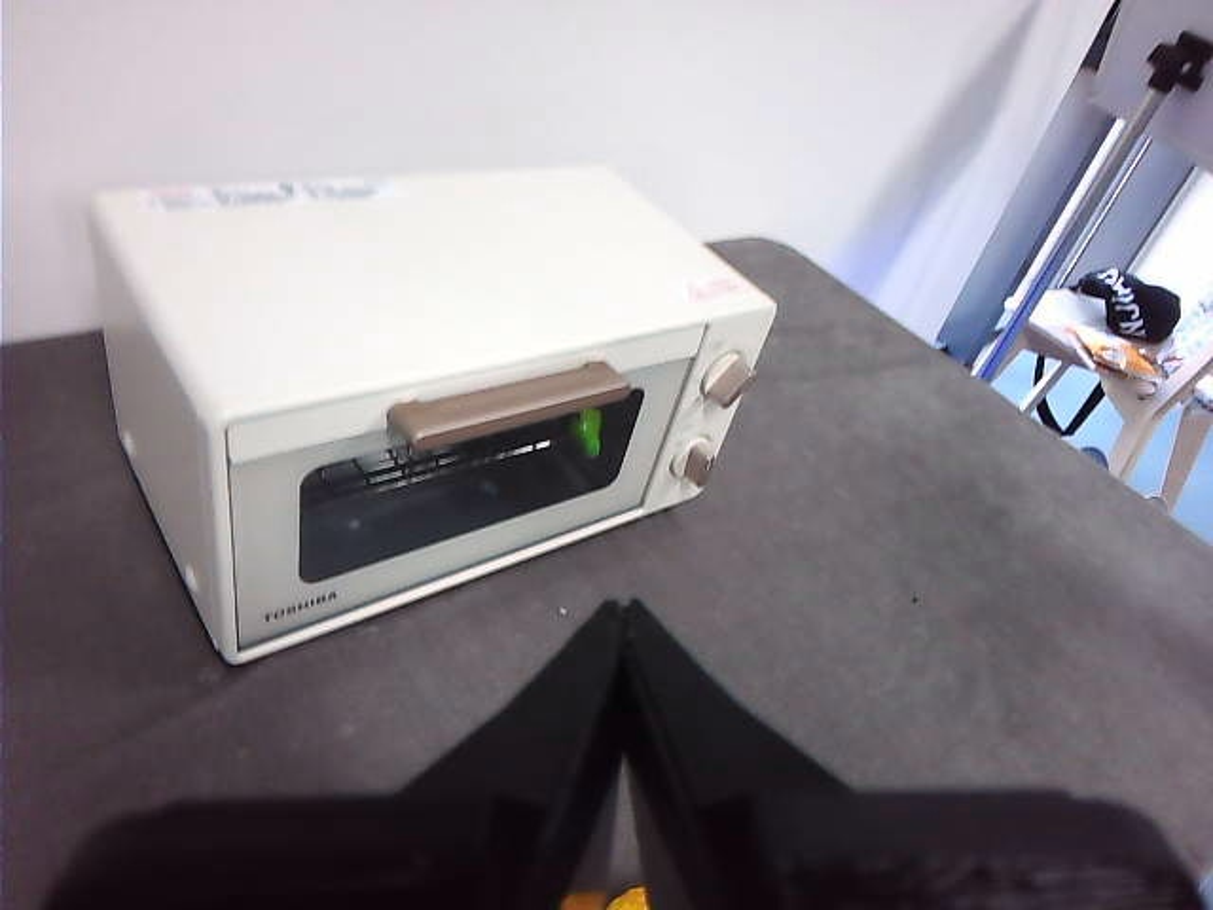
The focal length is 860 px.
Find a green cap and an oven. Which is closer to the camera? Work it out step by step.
Green cap: at (594, 431), depth ~ 55.8 cm
Oven: at (438, 363), depth ~ 43.0 cm
Depths: 43.0 < 55.8
Closer to the camera: oven
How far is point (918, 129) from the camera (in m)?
1.24
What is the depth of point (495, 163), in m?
0.84
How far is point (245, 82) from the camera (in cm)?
65.6
